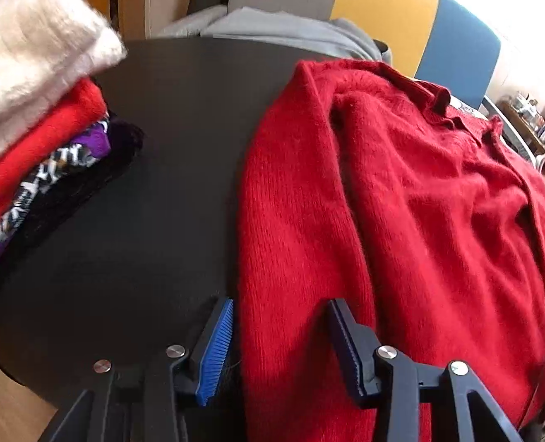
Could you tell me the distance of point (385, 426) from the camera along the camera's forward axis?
4.2 cm

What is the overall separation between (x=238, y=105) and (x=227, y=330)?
205 millimetres

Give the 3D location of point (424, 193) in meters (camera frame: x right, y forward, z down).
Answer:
(0.107, 0.157, -0.021)

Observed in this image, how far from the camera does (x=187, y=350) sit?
0.240ft

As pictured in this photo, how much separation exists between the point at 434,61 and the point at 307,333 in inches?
43.00

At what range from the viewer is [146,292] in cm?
11.8

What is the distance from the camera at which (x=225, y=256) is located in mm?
137

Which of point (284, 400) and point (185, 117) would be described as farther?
point (185, 117)

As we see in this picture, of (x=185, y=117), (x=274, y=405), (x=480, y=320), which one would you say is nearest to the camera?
(x=274, y=405)

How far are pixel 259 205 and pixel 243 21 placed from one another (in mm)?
721

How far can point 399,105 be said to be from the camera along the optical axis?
0.796ft

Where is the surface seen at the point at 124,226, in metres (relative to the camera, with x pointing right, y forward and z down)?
(-0.090, 0.137, 0.003)

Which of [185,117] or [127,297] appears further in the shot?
[185,117]

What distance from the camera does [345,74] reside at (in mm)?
239

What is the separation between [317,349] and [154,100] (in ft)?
0.852

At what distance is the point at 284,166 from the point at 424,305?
0.110m

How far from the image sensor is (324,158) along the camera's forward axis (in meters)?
0.149

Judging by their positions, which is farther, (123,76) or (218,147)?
(123,76)

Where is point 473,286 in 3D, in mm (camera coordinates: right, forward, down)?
(129, 122, 40)

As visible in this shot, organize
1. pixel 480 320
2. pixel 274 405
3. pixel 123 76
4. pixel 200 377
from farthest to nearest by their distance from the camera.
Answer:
pixel 123 76, pixel 480 320, pixel 274 405, pixel 200 377

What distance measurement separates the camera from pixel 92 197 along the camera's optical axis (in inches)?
5.71

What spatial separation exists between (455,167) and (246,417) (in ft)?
0.832

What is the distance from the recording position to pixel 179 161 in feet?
0.569
